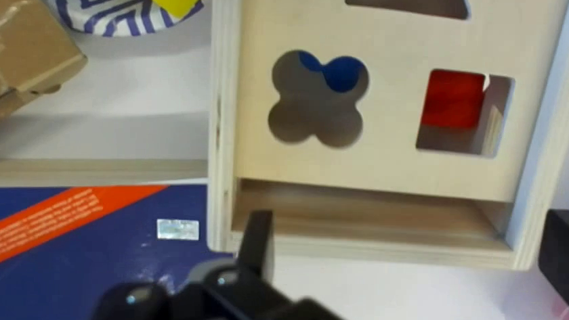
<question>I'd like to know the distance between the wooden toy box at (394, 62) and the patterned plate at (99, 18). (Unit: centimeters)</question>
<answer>17.8</answer>
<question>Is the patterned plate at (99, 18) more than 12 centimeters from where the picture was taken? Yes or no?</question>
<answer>Yes</answer>
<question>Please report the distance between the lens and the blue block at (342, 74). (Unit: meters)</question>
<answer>0.204</answer>
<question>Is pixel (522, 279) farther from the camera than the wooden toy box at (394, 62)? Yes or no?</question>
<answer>Yes</answer>
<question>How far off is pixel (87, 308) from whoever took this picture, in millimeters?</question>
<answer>335</answer>
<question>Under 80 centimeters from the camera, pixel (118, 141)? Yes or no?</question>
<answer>Yes</answer>
